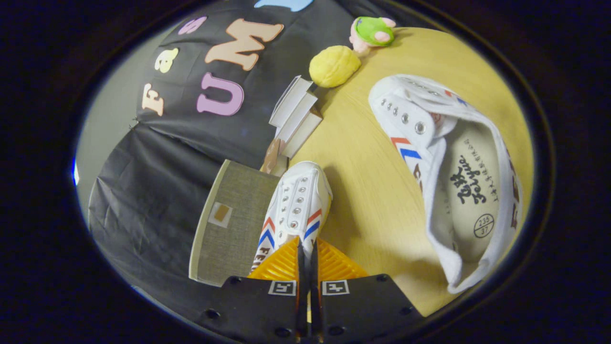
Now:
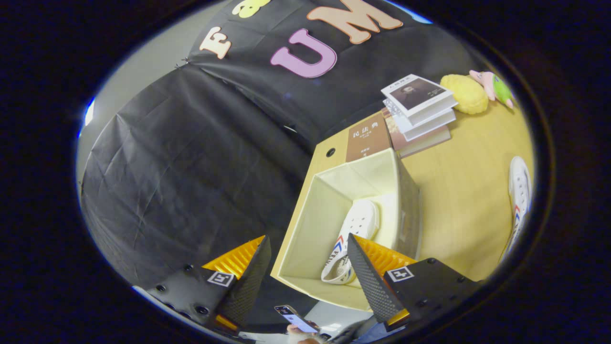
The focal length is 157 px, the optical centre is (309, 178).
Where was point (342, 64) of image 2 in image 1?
[250, 92]
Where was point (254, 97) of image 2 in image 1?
[197, 145]
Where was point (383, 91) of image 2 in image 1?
[276, 105]
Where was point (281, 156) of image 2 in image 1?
hidden
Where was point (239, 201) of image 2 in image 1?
hidden
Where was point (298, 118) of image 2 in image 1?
[236, 153]
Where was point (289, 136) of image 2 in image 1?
hidden
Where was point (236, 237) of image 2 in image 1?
hidden
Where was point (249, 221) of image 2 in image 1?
hidden
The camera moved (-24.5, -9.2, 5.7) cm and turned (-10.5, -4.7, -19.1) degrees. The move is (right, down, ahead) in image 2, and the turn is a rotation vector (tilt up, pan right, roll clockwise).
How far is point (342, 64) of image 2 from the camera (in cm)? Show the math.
Same point in image 1: (250, 92)
Lens distortion: too large to triangulate
Estimated depth ≈ 57.5 cm
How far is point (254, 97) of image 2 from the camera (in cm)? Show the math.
Same point in image 1: (197, 145)
Lens distortion: too large to triangulate
Estimated depth ≈ 84.7 cm
